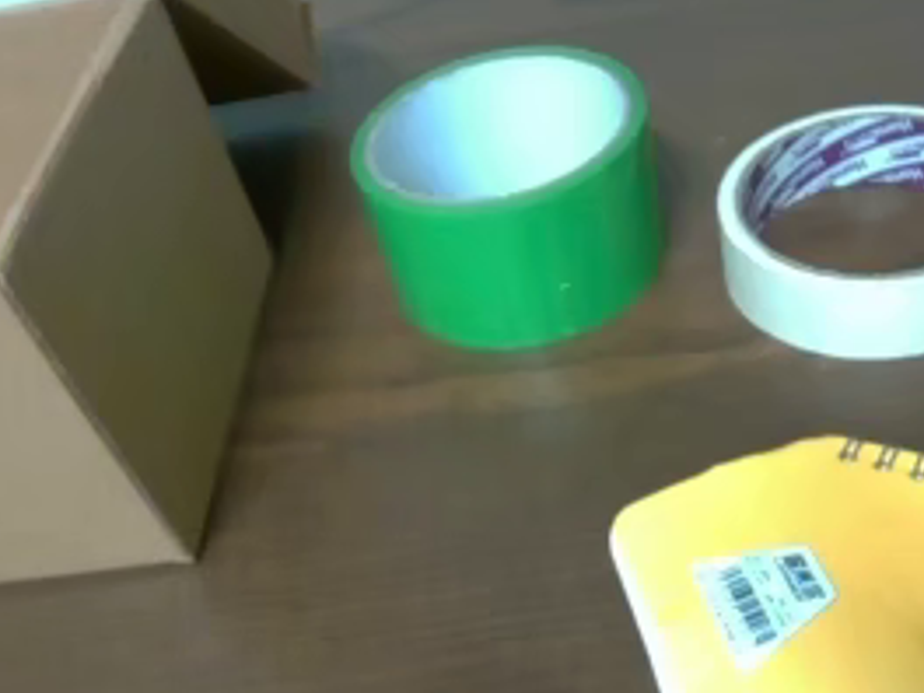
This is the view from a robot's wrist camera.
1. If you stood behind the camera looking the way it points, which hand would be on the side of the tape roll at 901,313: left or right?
Right
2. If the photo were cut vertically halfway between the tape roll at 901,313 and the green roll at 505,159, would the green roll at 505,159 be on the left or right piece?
Left
